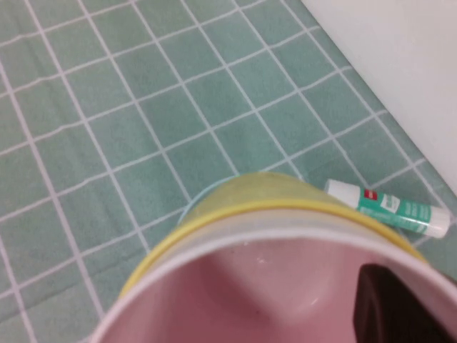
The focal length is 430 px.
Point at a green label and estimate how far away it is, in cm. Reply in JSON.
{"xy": [407, 214], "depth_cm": 30.2}
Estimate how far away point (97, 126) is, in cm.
33.8
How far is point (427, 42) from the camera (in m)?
0.307
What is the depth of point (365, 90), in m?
0.371
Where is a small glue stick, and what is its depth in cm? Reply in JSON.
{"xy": [430, 221], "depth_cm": 30.2}
